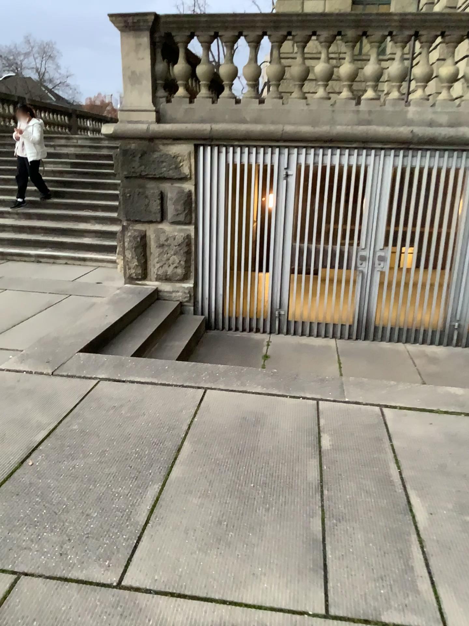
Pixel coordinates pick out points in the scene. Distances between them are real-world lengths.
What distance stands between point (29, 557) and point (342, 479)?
143 centimetres

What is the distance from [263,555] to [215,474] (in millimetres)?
574

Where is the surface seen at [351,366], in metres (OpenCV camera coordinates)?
(0.92, 0.47, 4.04)

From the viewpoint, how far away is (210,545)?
81.7 inches

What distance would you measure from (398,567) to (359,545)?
0.56 feet

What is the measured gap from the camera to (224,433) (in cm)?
295

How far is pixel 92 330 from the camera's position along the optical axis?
4.55 m

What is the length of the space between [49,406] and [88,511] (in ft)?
3.58

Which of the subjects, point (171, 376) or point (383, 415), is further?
point (171, 376)

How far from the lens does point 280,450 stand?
2793mm

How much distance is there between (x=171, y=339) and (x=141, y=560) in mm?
2956

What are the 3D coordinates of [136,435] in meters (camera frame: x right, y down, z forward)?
(-0.54, 0.71, 2.87)

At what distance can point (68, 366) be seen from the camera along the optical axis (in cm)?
375

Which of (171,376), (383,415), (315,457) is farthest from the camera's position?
(171,376)

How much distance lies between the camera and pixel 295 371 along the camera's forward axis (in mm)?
3852

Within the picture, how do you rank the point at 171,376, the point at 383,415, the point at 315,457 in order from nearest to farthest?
the point at 315,457, the point at 383,415, the point at 171,376

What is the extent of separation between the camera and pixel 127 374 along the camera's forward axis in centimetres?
367

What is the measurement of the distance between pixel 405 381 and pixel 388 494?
4.70 ft

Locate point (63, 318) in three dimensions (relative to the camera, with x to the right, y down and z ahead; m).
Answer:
(-1.57, 0.11, 4.80)

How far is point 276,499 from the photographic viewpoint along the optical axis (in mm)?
2385

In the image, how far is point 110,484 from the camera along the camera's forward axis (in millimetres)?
2426
